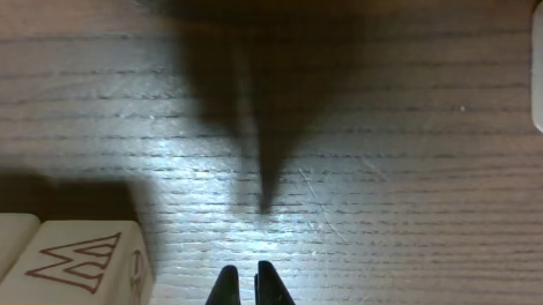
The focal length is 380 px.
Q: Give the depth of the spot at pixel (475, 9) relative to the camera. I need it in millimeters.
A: 79 mm
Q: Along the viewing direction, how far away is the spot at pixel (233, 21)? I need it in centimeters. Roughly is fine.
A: 8 cm
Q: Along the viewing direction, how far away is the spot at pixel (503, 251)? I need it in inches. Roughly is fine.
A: 4 in
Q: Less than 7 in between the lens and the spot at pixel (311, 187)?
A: yep
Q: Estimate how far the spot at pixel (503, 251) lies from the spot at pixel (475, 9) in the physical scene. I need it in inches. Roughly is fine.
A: 3 in
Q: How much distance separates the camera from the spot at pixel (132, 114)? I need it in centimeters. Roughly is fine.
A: 9 cm
